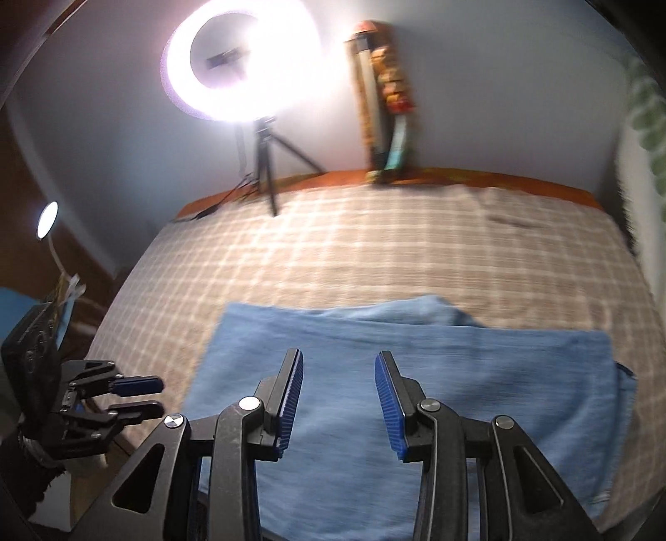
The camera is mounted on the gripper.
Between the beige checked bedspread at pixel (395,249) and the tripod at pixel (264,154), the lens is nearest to the beige checked bedspread.
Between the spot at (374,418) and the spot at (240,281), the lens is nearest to the spot at (374,418).
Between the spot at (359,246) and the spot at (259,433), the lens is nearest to the spot at (259,433).
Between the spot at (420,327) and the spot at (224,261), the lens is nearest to the spot at (420,327).
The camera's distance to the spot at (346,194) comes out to 46 centimeters.
